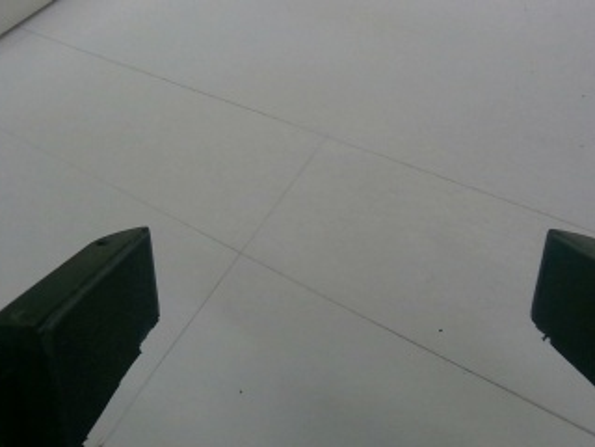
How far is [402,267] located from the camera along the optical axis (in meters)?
0.199

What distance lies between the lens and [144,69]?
1.025 feet

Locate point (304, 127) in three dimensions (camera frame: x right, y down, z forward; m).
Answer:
(0.004, -0.061, 0.259)

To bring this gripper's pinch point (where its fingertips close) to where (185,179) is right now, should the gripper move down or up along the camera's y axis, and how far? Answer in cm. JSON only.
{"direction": "up", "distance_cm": 3.5}

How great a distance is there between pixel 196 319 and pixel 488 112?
0.208 meters

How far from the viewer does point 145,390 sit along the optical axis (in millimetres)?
185

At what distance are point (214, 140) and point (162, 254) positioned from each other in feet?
0.274

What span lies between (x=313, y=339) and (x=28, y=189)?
210mm

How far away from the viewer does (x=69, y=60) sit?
331mm

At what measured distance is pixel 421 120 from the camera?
9.79 inches

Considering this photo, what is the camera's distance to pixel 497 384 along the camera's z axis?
16.6 cm

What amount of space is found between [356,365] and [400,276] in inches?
1.91

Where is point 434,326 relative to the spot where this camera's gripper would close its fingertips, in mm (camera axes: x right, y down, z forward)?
(51, 38, 70)

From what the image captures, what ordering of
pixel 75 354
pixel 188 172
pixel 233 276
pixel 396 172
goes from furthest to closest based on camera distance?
pixel 188 172
pixel 396 172
pixel 233 276
pixel 75 354

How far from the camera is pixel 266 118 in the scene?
0.267 m

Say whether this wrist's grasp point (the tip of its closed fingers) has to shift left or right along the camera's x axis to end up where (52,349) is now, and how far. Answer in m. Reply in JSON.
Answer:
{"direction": "left", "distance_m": 0.046}

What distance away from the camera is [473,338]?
177 millimetres

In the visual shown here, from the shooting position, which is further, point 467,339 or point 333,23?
point 333,23

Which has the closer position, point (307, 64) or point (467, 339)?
point (467, 339)

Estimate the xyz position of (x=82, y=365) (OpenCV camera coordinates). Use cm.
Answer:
(-3.5, 2.3, 6.5)

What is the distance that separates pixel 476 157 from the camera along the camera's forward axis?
228 millimetres

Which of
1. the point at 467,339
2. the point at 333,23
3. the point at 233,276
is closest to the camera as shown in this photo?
the point at 467,339

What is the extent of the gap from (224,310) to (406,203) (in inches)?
4.36

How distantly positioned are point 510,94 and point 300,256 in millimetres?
170

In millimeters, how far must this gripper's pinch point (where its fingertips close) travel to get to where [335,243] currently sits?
100

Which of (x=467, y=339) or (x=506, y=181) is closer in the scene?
(x=467, y=339)

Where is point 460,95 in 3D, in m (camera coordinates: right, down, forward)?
(0.104, -0.081, 0.255)
